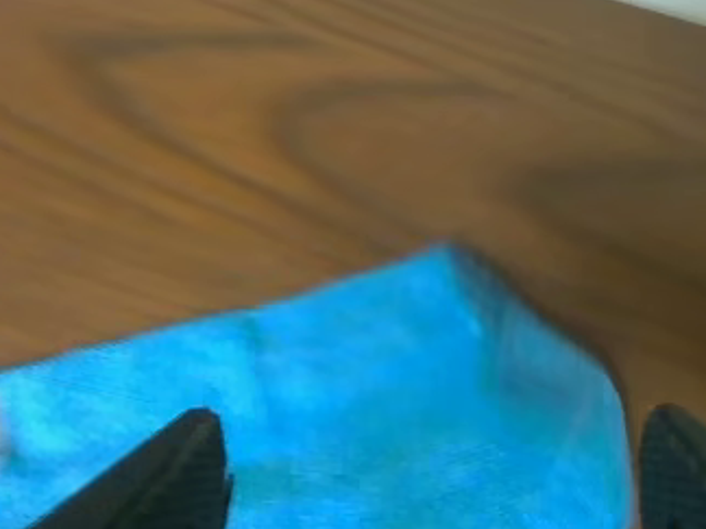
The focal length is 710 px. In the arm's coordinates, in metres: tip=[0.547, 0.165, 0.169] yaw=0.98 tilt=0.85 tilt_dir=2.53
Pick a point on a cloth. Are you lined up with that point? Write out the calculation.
Cloth: at (421, 416)
Spot straight below the gripper: (409, 498)
Offset right in the image ≈ 0.004 m
Offset up in the image ≈ 0.028 m
Image right, in the arm's axes = (cos(yaw), sin(yaw)) = (cos(0.98), sin(0.98)) = (0.557, 0.830)
Image up, in the arm's axes = (-sin(yaw), cos(yaw)) = (-0.830, 0.557)
Move = offset right · image right + offset up · image up = 0.004 · (0.557, 0.830) + 0.028 · (-0.830, 0.557) = (-0.021, 0.019) m
New position = tip + move = (0.547, 0.165) + (-0.021, 0.019) = (0.526, 0.184) m
Length of the move = √((-0.021)² + 0.019²) = 0.028 m
Lined up (within 0.02 m)? 0.028 ≥ 0.02, so no
